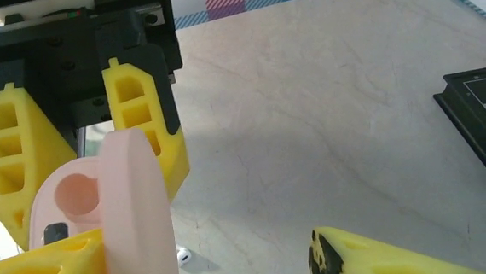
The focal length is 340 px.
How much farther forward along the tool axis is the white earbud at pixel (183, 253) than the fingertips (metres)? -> 0.211 metres
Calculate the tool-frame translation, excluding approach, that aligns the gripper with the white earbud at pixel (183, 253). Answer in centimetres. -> Left by 3.2 centimetres, down by 24.0 centimetres
